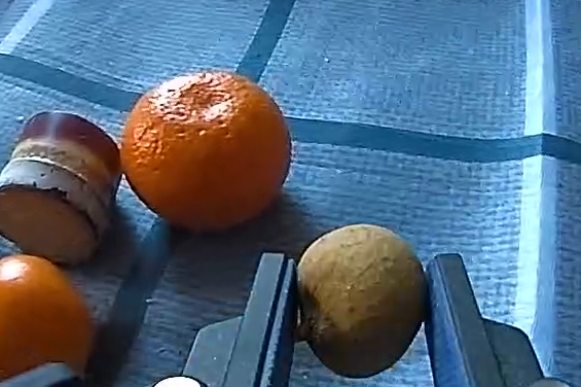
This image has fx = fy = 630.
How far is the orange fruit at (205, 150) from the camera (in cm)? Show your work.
True size ≈ 4.5 cm
Edges: (127, 177), (286, 124)
Size in pixels = √((286 − 127)² + (177 − 124)²) = 168 px
Depth = focal length × true size ÷ size in pixels = 630 × 4.5 ÷ 168 = 16.9 cm
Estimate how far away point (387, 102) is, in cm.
21.1
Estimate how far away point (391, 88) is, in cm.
21.6
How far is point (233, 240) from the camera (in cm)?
17.0
